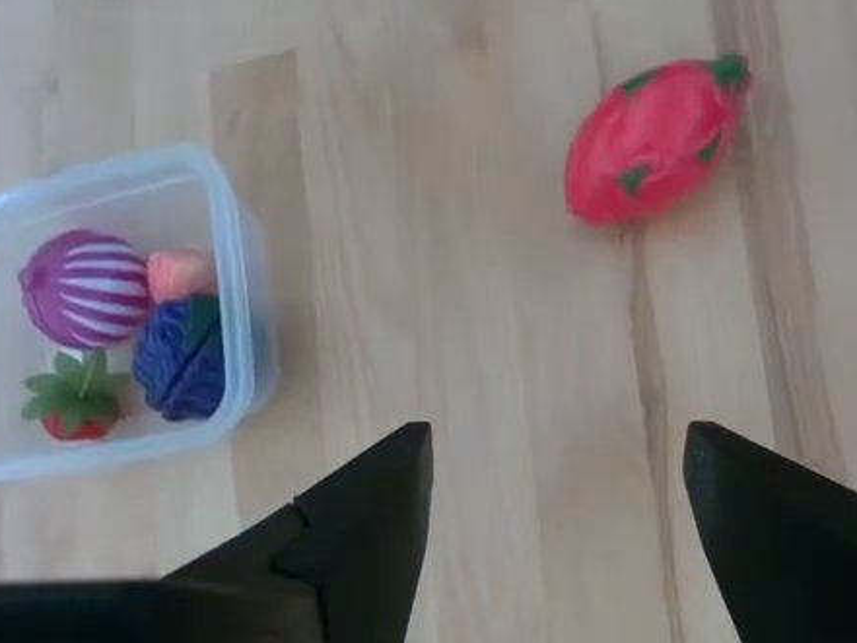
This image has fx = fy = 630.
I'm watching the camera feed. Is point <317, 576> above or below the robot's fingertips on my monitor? In the photo, point <317, 576> is below the robot's fingertips.
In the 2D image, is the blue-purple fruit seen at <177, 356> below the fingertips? No.
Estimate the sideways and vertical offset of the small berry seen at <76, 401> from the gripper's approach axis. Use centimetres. You'd move 20.4 centimetres left and 6.4 centimetres down.
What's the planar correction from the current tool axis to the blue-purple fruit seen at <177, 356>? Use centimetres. Go 14.0 centimetres left and 3.3 centimetres down.
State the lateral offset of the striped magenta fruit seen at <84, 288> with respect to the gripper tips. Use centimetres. About 19.3 centimetres left, I think.
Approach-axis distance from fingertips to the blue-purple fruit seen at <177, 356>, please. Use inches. Looks like 5.2 inches.
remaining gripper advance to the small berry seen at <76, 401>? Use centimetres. Around 15.8 centimetres forward.
